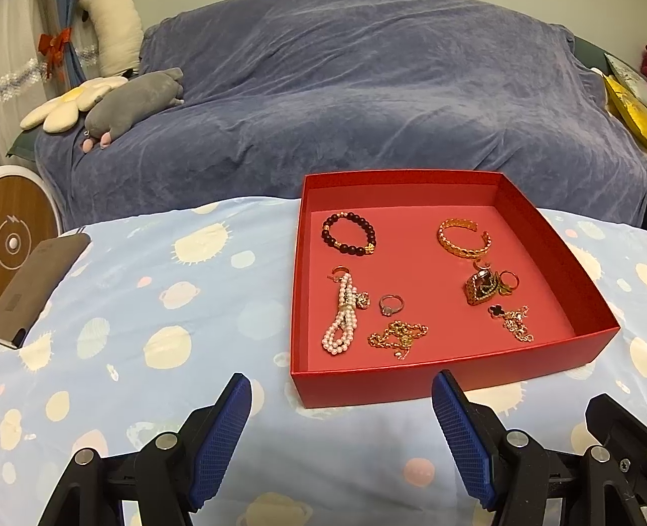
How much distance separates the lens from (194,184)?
32.19 inches

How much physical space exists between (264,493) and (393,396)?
4.06 inches

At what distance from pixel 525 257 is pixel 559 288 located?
2.28 inches

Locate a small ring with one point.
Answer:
[390, 304]

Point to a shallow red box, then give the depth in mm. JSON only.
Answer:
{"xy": [441, 338], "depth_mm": 223}

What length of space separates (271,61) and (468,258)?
1089mm

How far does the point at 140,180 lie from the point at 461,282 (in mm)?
921

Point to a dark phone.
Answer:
(35, 291)

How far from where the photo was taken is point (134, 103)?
86.4 cm

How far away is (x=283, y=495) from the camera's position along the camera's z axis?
0.145 metres

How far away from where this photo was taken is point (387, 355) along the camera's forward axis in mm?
216

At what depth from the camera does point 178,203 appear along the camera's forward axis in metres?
0.848

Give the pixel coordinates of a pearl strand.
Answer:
(343, 321)

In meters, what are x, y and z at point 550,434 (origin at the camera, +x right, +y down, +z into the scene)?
(0.159, 0.116, 0.149)

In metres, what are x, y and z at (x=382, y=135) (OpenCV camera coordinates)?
(0.143, -0.321, 0.727)

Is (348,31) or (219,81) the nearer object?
(348,31)

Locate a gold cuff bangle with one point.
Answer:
[463, 239]

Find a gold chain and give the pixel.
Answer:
(398, 339)

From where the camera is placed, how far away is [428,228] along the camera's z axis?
0.328 meters

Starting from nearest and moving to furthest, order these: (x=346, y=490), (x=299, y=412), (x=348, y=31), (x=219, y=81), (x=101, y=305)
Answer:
1. (x=346, y=490)
2. (x=299, y=412)
3. (x=101, y=305)
4. (x=348, y=31)
5. (x=219, y=81)

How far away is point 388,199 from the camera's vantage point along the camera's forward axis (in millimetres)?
356

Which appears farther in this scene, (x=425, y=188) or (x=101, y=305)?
(x=425, y=188)

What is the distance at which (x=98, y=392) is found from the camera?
199mm
